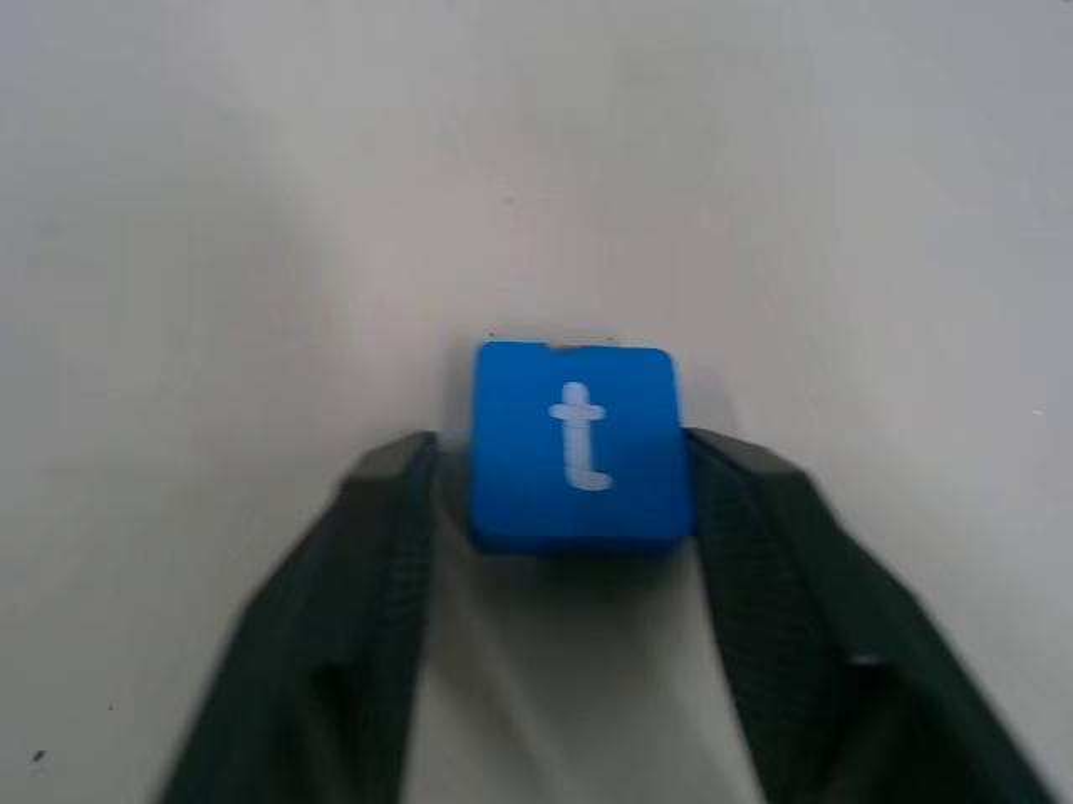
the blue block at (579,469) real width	3.2 cm
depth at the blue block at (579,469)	9.7 cm
